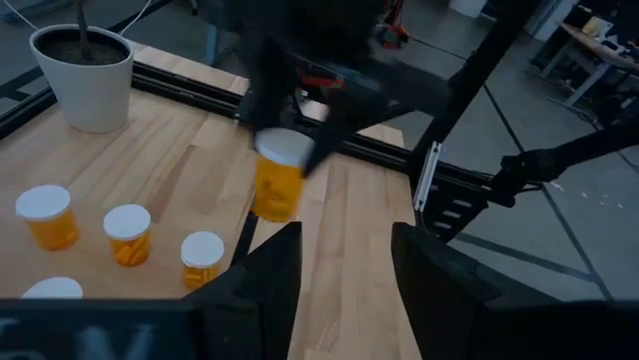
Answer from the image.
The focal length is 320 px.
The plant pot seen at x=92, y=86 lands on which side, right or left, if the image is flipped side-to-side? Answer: right
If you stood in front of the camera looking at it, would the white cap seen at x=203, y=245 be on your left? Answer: no
